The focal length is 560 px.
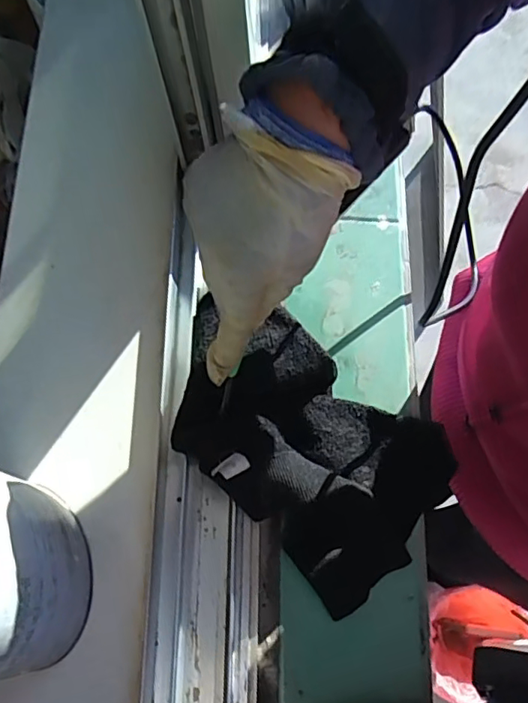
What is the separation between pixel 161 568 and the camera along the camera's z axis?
363 millimetres

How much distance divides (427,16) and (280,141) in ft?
0.305

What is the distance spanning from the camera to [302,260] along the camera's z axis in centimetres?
32.6

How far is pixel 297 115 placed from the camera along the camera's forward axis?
297mm

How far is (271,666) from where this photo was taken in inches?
13.52

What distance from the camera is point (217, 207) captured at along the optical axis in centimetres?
32.2

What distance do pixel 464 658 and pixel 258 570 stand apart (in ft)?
3.100

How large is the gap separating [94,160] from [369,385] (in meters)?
0.292

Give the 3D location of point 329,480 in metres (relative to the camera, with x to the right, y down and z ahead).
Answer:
(0.043, 0.085, 0.356)

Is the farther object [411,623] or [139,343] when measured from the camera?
[139,343]

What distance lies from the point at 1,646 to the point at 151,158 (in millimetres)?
393

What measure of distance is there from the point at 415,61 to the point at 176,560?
322 mm

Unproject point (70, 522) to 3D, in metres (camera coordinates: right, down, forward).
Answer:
(-0.128, 0.114, 0.367)

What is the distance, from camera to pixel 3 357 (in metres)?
0.428

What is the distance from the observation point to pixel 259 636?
1.144 feet

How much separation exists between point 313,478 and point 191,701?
161 millimetres

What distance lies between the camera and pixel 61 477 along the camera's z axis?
1.262ft

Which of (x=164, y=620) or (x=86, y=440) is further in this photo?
(x=86, y=440)

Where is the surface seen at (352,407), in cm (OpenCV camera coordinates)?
(6.5, 4.2, 40.2)

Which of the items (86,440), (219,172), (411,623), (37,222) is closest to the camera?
(219,172)

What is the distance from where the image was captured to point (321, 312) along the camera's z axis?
44.8 centimetres

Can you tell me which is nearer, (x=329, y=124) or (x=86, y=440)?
(x=329, y=124)

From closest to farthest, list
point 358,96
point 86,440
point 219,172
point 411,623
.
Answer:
point 358,96 → point 219,172 → point 411,623 → point 86,440
